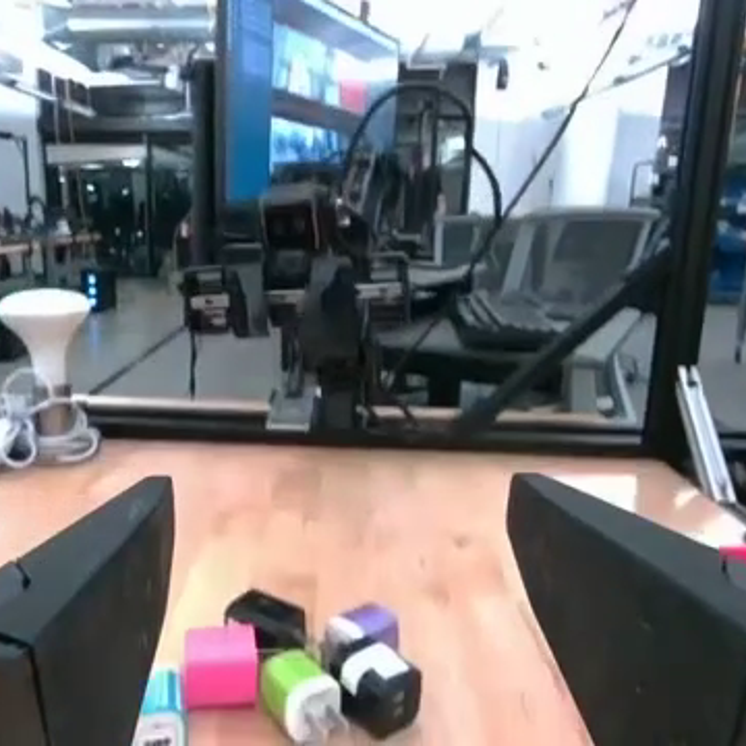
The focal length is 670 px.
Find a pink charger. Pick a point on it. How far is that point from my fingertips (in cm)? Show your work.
Where the fingertips would meet: at (339, 497), depth: about 11.0 cm
Pink charger: at (218, 672), depth: about 36.0 cm
Forward = object depth - fingertip depth = 36.0 - 11.0 = 25.0 cm
Right of the fingertips: about -4.2 cm
Down from the fingertips: about 13.8 cm
Straight-line distance = sqrt(forward^2 + right^2 + down^2) = sqrt(25.0^2 + (-4.2)^2 + 13.8^2) = 28.9 cm
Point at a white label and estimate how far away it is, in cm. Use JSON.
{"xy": [376, 660], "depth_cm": 36.2}
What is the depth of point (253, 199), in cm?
119.4
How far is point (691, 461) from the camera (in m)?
0.701
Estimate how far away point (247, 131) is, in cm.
115.9
